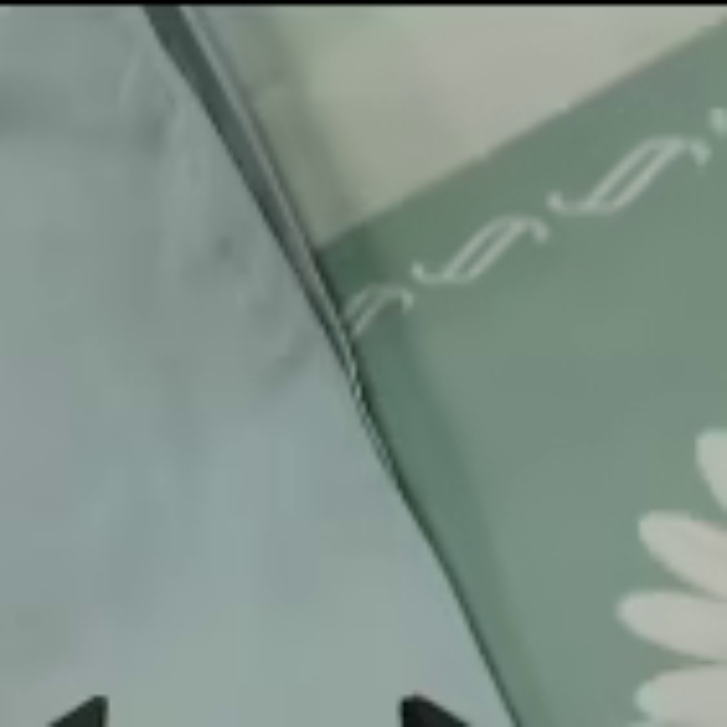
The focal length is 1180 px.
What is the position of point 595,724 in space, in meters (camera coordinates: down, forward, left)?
(0.085, 0.279, -0.055)

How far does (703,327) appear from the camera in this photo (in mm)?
254

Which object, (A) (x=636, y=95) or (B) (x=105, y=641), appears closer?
(A) (x=636, y=95)

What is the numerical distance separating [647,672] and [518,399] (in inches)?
2.70

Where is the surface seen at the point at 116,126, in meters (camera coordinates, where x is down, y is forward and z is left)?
(-0.063, 0.317, 0.066)

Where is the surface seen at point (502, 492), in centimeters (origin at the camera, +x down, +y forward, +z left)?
(3.0, 28.1, -3.3)

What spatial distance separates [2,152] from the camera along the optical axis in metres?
0.335

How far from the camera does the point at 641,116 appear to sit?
255 mm

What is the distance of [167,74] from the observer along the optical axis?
307mm

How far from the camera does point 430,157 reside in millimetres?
278

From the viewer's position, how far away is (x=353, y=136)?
286mm

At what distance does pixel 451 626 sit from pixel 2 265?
0.545ft

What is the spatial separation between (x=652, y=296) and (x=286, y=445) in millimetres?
100

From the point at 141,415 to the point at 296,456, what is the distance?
52mm

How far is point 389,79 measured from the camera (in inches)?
11.00

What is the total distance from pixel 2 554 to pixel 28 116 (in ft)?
0.430

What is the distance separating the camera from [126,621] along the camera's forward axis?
0.345 metres

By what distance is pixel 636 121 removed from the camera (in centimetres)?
25.6

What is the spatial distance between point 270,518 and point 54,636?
0.308 feet
